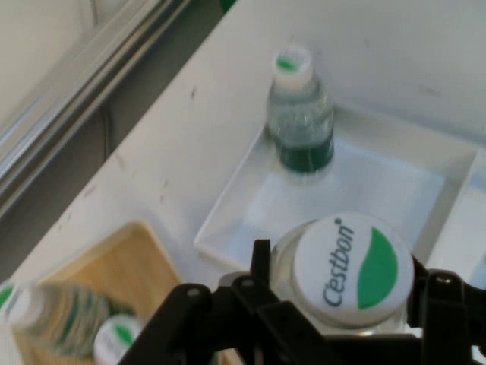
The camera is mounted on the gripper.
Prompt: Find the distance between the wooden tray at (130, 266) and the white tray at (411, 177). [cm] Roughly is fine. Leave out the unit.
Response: 32

